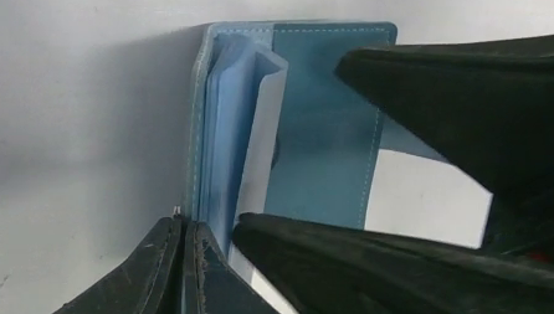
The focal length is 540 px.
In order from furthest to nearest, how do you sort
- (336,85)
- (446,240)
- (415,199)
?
(446,240) → (415,199) → (336,85)

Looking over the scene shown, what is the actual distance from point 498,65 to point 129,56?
12.1 cm

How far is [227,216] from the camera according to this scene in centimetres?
15.8

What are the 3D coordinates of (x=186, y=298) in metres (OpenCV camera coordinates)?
(-0.015, 0.024, 0.089)

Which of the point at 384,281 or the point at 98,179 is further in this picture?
the point at 98,179

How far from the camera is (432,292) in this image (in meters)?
0.12

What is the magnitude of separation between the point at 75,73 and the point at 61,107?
0.039 ft

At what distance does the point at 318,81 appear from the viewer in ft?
0.76

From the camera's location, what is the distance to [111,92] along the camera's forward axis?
0.594ft

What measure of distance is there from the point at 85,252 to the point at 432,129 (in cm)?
13.8

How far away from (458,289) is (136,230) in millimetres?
128

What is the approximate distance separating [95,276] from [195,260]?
110 mm

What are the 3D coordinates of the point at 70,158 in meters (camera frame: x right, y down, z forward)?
(-0.071, 0.000, 0.178)

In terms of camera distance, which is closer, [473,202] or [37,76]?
[37,76]

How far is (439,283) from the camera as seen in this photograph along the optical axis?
124 millimetres

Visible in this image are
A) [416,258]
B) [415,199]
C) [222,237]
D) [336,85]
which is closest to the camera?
[416,258]

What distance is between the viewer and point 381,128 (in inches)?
9.93

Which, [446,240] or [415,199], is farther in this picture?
[446,240]

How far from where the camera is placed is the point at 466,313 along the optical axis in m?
0.12

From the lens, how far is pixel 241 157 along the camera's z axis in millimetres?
157

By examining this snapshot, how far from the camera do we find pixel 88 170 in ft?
0.61

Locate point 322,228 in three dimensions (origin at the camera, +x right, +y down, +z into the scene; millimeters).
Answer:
(11, 18, 140)
